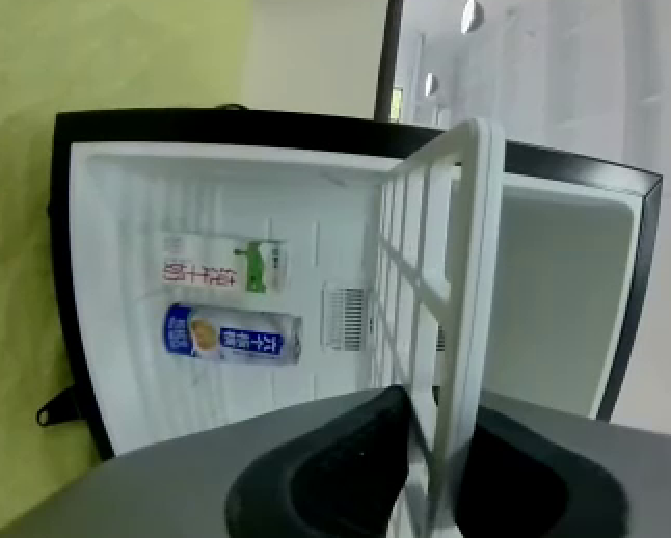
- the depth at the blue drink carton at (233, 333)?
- approximately 30.1 cm
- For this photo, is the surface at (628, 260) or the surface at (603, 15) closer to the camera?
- the surface at (628, 260)
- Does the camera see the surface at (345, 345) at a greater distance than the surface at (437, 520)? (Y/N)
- Y
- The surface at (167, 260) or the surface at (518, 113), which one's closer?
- the surface at (167, 260)
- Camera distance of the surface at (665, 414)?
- approximately 153.8 cm
